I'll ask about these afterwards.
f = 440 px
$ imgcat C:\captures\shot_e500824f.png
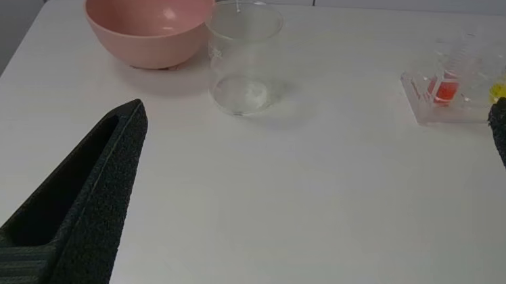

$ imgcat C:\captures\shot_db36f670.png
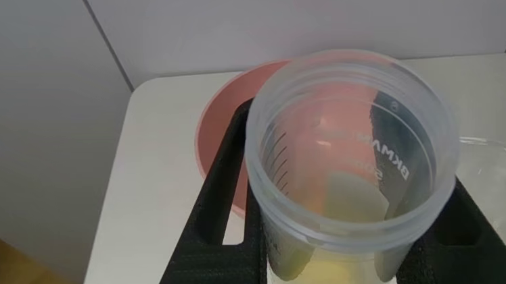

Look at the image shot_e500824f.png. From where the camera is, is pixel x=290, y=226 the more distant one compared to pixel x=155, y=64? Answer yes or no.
no
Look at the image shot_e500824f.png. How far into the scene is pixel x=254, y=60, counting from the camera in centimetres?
45.6 cm
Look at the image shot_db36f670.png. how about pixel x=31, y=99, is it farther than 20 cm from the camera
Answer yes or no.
yes
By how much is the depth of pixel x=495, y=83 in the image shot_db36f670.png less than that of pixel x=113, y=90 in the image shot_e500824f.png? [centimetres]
9.7 cm
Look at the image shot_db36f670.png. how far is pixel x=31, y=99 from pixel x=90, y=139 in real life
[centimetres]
9.3 cm
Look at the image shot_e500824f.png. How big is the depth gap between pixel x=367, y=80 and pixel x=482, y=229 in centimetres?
13.2 cm
